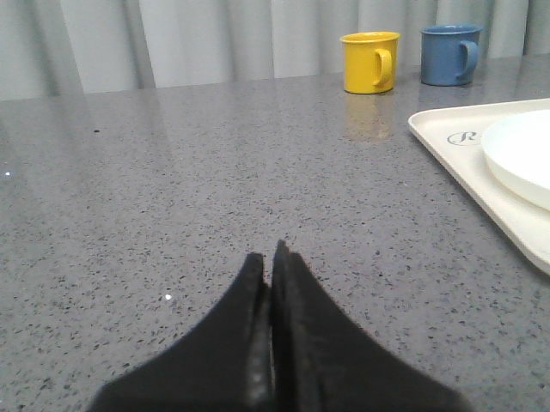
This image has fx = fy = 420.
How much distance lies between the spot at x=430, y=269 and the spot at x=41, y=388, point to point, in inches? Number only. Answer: 7.6
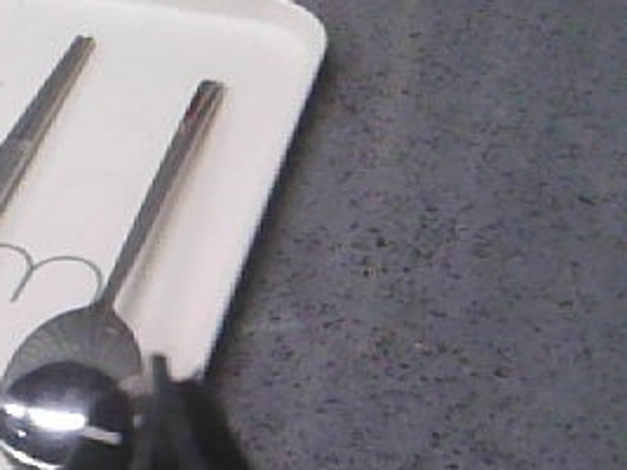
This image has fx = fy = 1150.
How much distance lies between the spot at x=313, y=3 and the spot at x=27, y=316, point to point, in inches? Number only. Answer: 8.3
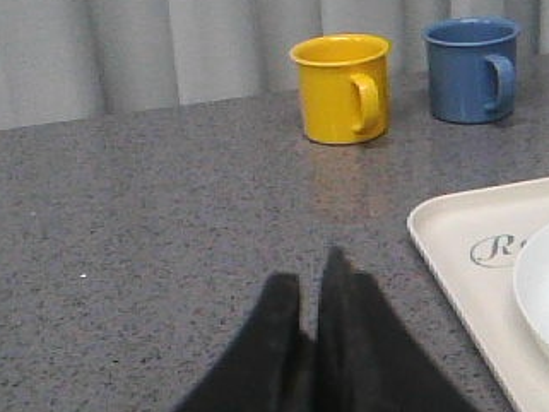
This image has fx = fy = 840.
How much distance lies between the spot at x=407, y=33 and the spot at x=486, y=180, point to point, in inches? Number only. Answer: 10.6
